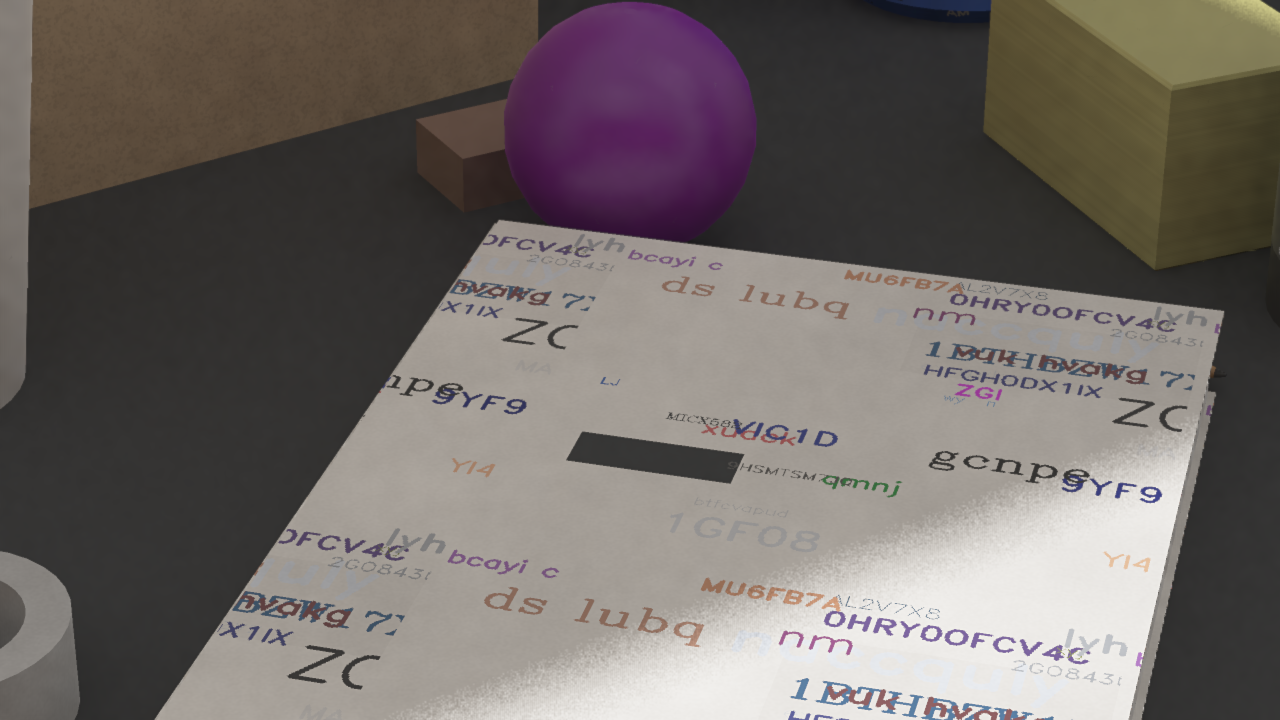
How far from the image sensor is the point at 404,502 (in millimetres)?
604

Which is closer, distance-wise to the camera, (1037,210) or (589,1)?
(1037,210)

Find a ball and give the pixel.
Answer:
(630, 124)

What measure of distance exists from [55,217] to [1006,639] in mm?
285

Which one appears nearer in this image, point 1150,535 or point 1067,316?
point 1150,535

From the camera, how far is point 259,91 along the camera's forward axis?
779mm

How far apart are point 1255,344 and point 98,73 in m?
0.271

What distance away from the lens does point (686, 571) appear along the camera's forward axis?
1.914ft

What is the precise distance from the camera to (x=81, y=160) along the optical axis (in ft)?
2.488

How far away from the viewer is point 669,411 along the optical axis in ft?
2.079

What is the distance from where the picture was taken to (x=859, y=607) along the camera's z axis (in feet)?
1.882

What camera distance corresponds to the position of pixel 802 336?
66.1cm

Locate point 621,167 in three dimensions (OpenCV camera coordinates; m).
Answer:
(-0.004, -0.042, 0.702)

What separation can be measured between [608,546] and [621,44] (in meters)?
0.154

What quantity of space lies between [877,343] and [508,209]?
0.130 metres

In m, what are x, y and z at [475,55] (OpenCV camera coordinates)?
(-0.041, -0.076, 0.812)

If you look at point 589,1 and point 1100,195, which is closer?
point 1100,195

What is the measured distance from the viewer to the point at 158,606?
2.000 feet
